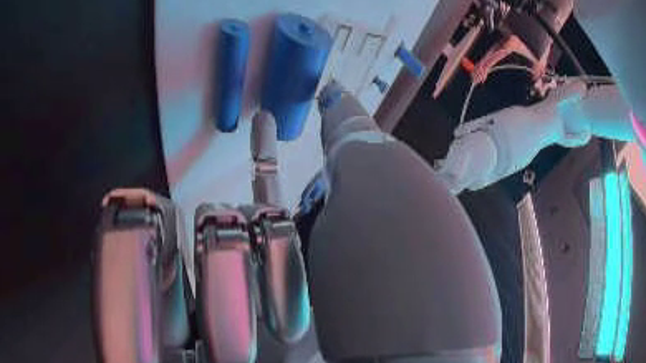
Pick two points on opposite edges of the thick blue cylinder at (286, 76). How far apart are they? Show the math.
Actual size ≈ 3.2 cm
Edge pixels: (264, 69), (316, 86)
Size in pixels = √((316 − 264)² + (86 − 69)²) = 55 px
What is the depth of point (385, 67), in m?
0.283
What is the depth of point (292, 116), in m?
0.136
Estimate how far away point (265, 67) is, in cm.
13.4
